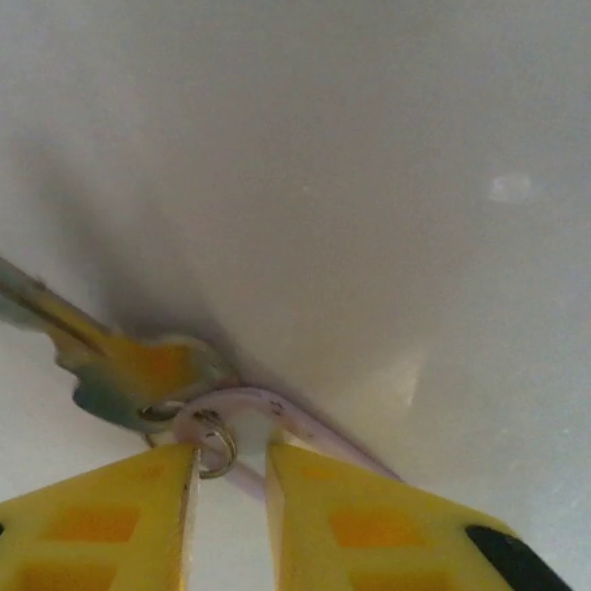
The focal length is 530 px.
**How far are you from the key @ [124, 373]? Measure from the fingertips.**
Roughly 27 mm

